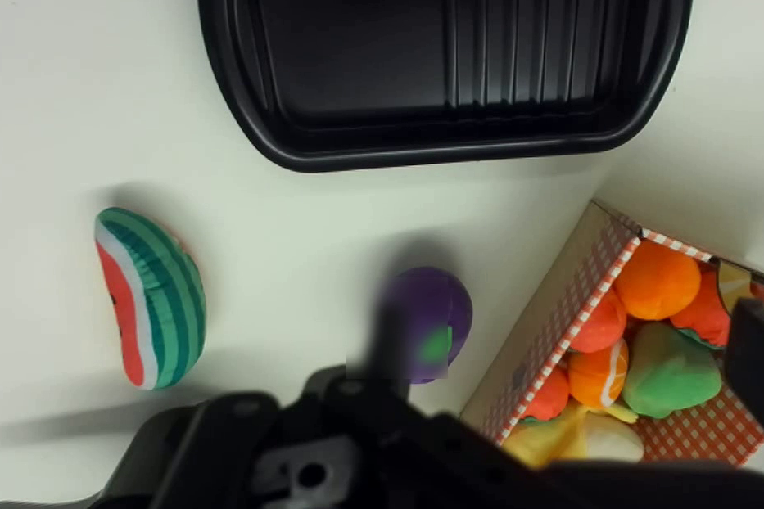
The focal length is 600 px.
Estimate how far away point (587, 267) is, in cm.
36.1
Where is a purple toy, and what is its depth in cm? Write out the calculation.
Pixel: (427, 292)
Endpoints: (418, 267), (448, 365)
Span in pixels = sqrt((448 - 418)^2 + (365 - 267)^2) = 102 px
True span: about 6.7 cm
Depth = focal length * true span / span in pixels = 600 * 6.7 / 102 = 39.4 cm
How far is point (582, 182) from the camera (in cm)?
40.7
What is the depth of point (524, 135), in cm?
36.7
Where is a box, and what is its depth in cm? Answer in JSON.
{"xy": [711, 431], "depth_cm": 44.4}
